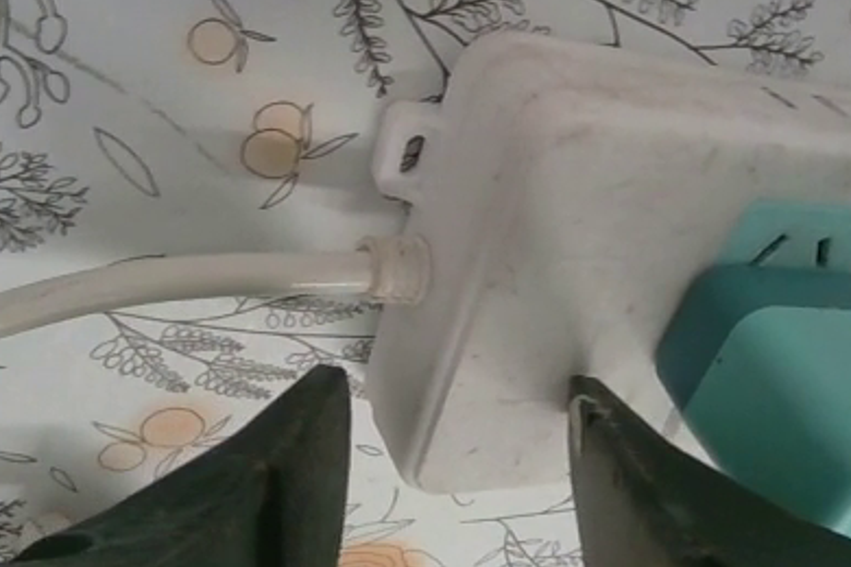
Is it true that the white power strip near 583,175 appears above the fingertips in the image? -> Yes
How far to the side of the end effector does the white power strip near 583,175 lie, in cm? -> Right by 1.8 centimeters
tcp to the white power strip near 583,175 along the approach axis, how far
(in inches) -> 0.3 inches
